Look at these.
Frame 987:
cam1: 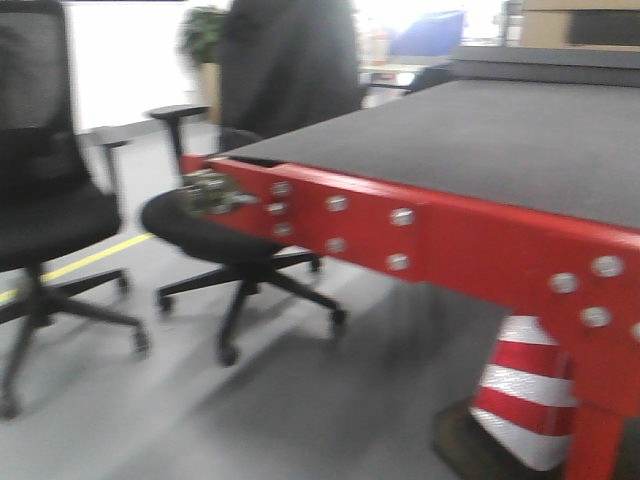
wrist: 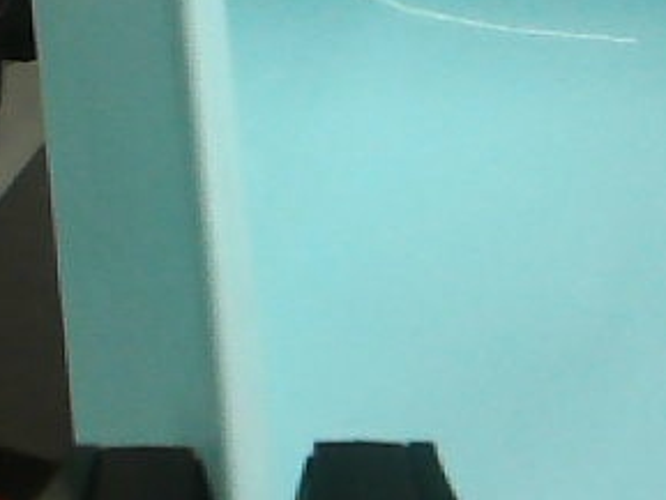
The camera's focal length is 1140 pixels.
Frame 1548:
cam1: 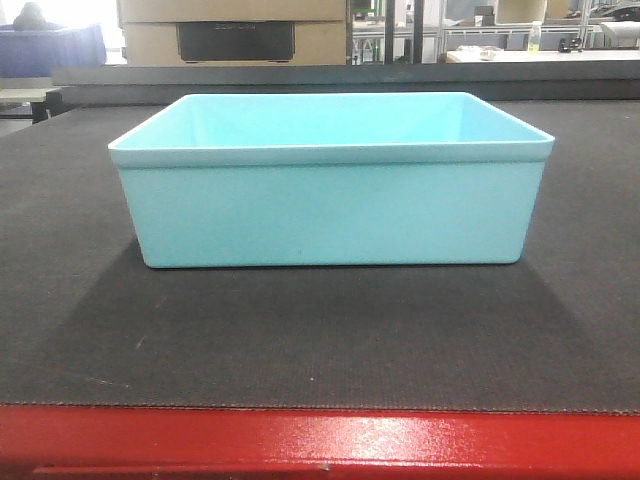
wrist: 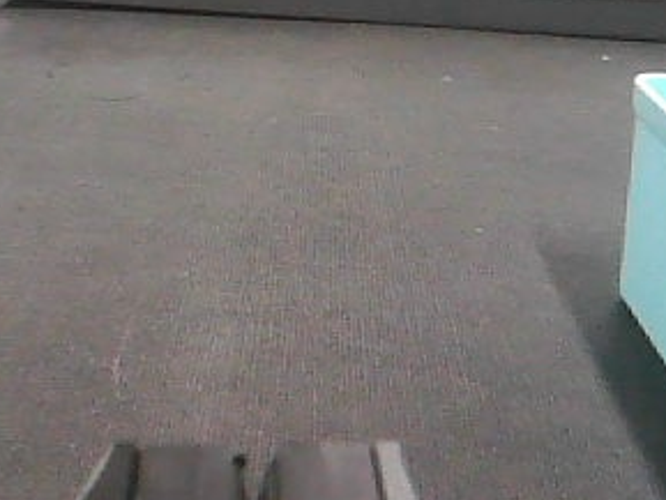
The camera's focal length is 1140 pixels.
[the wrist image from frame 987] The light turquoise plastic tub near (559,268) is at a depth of 9.5 inches.
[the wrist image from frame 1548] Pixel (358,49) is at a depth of 35.5 inches.
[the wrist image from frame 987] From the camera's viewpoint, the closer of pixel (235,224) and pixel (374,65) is pixel (235,224).
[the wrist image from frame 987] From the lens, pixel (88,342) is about 7.3 inches away.
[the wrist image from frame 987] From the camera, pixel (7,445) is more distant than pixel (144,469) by 17.6 inches.
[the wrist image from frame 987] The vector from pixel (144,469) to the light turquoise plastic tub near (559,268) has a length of 5.9 inches.
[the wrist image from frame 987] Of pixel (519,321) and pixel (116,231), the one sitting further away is pixel (519,321).
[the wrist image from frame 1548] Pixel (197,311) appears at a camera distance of 18.8 inches.
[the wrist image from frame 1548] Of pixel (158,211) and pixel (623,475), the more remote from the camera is pixel (158,211).
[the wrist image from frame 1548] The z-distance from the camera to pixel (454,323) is 19.2 inches.
